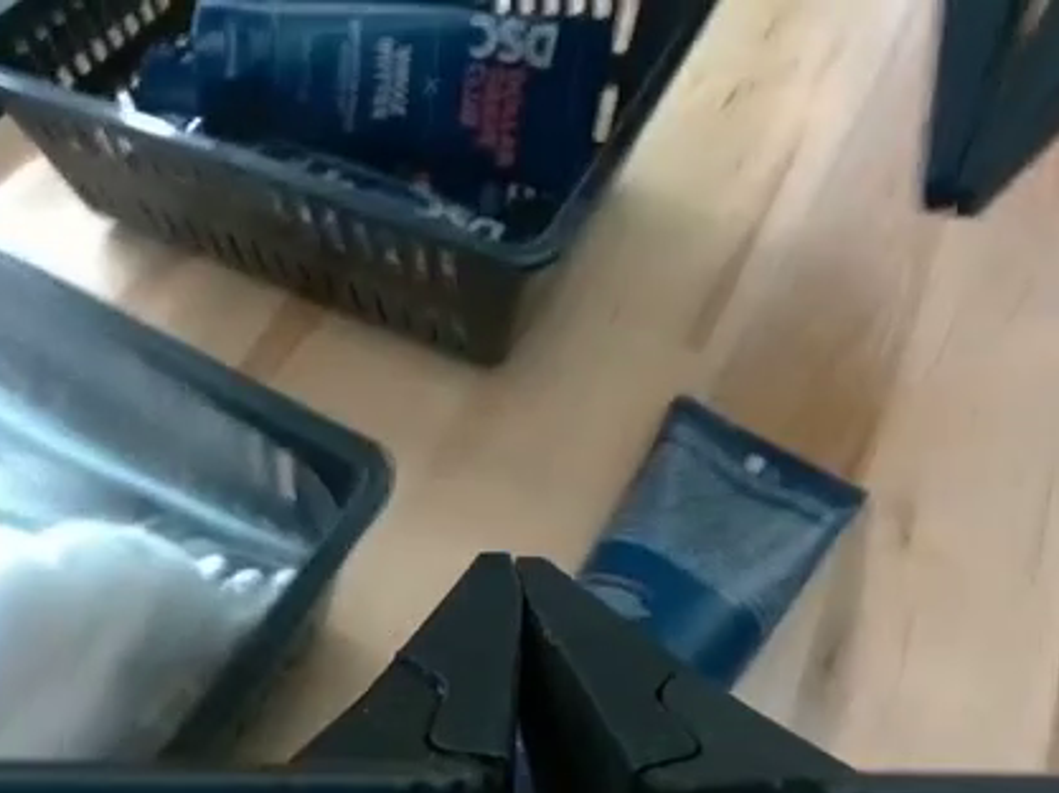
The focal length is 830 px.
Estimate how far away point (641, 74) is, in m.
0.21
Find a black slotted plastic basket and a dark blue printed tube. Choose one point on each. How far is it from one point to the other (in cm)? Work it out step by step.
Black slotted plastic basket: pixel (443, 283), depth ~ 17.3 cm
Dark blue printed tube: pixel (730, 519), depth ~ 16.6 cm
Offset in the image plane ~ 7.6 cm
Depth offset = 17.3 - 16.6 = 0.7 cm
Total distance = sqrt(offset in the image plane**2 + depth offset**2) = sqrt(7.6**2 + 0.7**2) = 7.6 cm
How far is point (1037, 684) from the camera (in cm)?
15.8
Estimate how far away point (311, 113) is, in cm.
20.5
